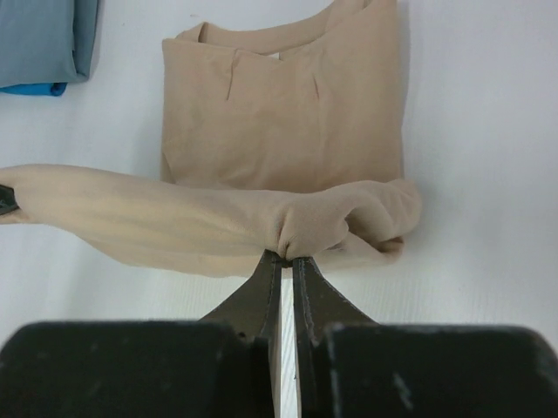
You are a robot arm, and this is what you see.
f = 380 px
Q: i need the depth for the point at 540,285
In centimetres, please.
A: 26.9 centimetres
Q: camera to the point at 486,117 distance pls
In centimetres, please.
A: 30.2 centimetres
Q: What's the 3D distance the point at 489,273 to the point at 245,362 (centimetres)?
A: 29.1 centimetres
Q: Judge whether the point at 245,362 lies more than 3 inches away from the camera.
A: nope
